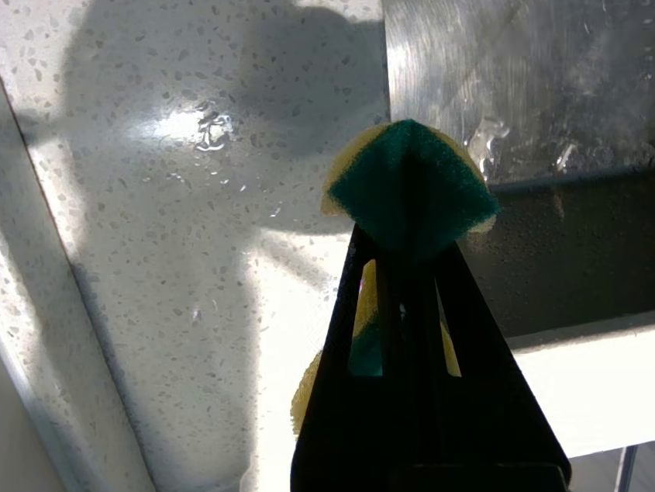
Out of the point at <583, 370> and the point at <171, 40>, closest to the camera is the point at <171, 40>.
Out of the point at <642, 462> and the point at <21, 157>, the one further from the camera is the point at <642, 462>.
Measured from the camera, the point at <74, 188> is 225 mm away.
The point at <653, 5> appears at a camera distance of 424 mm.
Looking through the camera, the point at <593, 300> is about 327 mm away.
